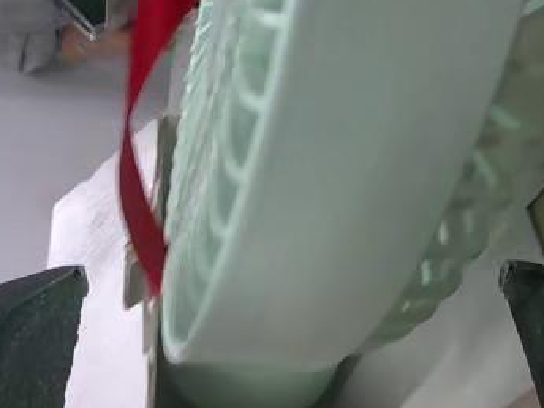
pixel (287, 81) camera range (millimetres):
64
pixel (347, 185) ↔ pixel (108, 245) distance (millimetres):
201
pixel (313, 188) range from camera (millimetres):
69
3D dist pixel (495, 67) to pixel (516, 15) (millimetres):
5
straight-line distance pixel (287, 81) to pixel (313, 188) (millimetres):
12
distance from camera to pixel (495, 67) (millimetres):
67
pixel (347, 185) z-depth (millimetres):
69
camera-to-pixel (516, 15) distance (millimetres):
65
